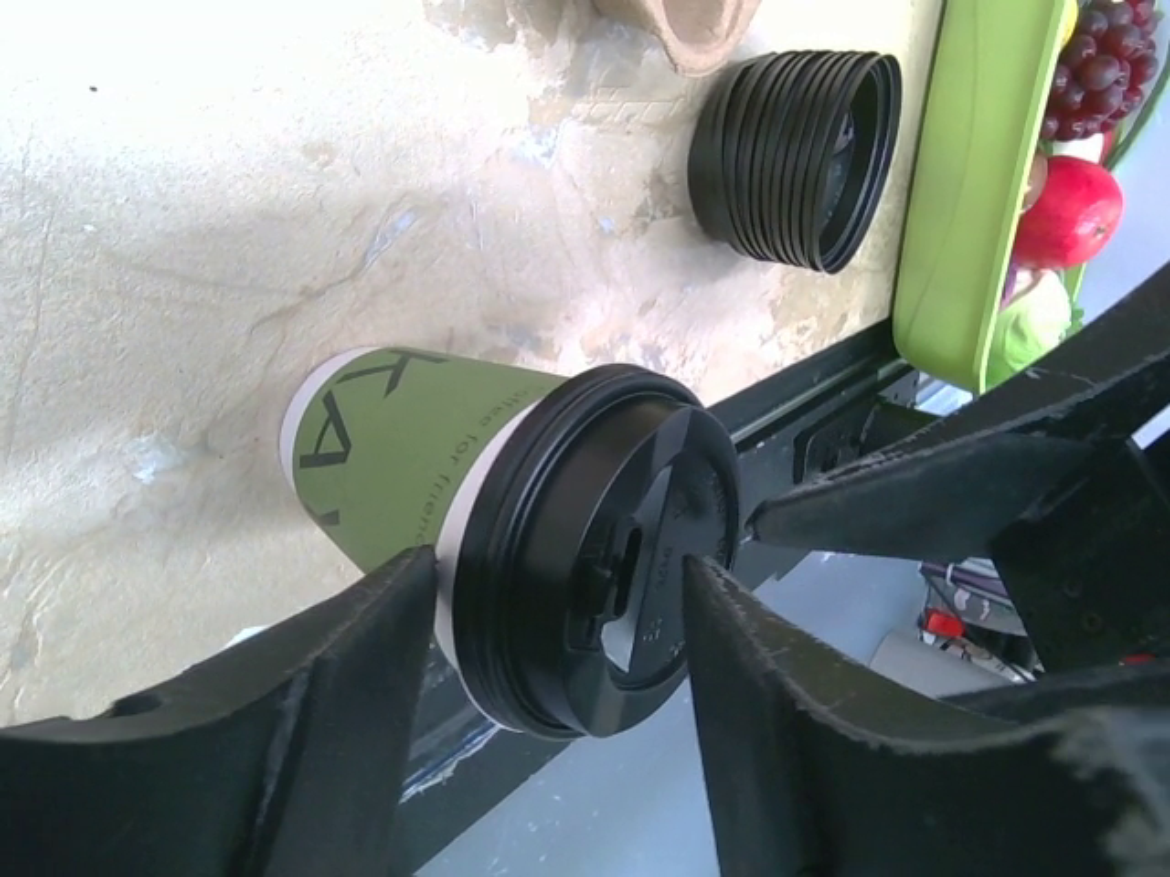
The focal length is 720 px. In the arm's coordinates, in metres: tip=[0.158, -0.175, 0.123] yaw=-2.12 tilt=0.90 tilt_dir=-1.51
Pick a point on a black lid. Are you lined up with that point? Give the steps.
Black lid: pixel (611, 485)
Going straight down, the gripper lands at: (557, 561)
Offset right in the image ≈ 0.008 m
Offset up in the image ≈ 0.018 m
Image right, in the arm's axes = (cos(yaw), sin(yaw)) = (cos(-2.12), sin(-2.12)) = (-0.522, -0.853)
Image up, in the arm's axes = (-sin(yaw), cos(yaw)) = (0.853, -0.522)
Move = offset right · image right + offset up · image up = 0.008 · (-0.522, -0.853) + 0.018 · (0.853, -0.522) = (0.011, -0.016) m
New position = tip + move = (0.158, -0.175) + (0.011, -0.016) = (0.169, -0.191) m
Length of the move = √(0.011² + (-0.016)²) = 0.019 m
Lined up (within 0.02 m)? 0.019 < 0.02, so yes
